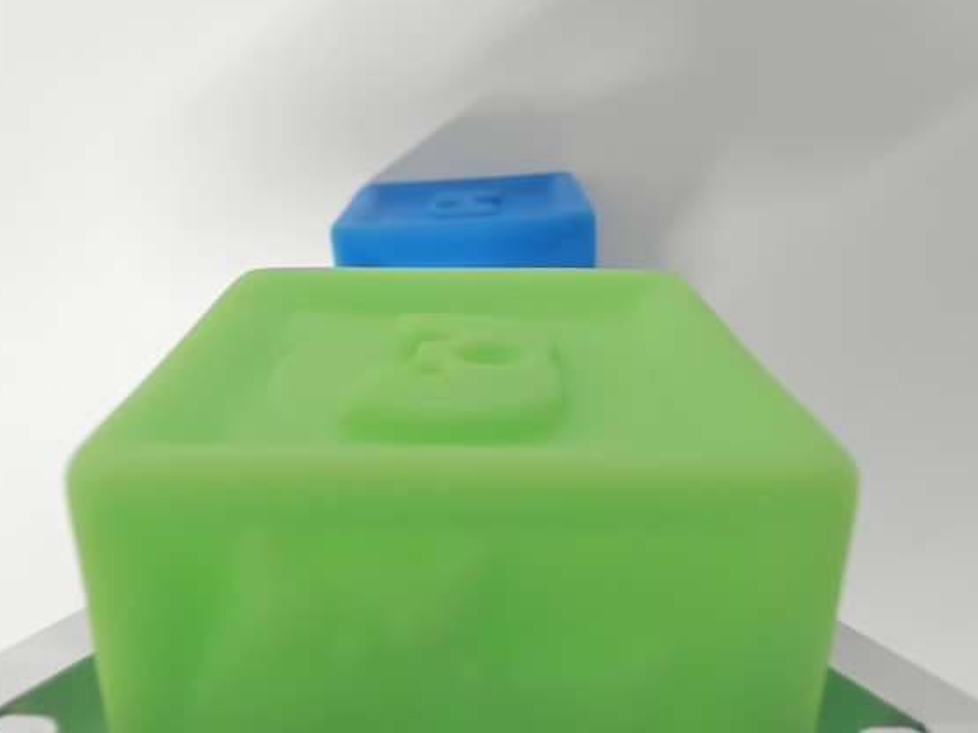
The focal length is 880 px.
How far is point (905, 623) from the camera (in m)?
0.26
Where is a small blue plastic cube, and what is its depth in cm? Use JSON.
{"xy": [530, 217], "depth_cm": 17.9}
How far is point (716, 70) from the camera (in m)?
0.22
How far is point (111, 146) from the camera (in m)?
0.22
